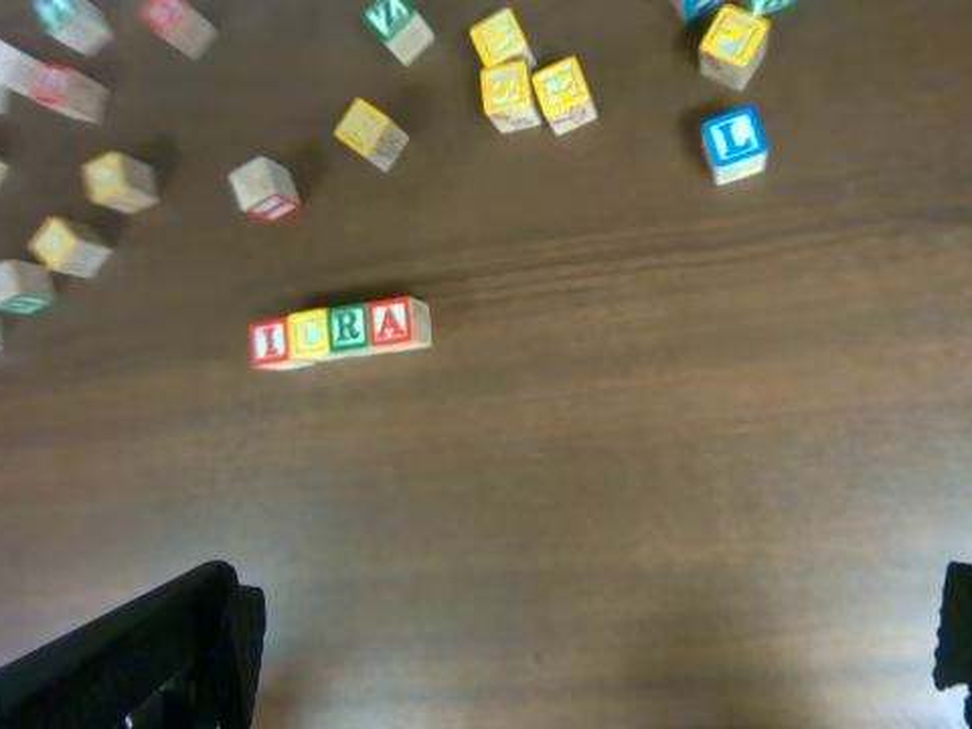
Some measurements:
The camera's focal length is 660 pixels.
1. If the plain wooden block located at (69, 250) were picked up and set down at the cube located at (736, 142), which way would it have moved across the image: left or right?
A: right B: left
A
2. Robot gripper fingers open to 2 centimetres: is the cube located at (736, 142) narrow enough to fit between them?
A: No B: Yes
A
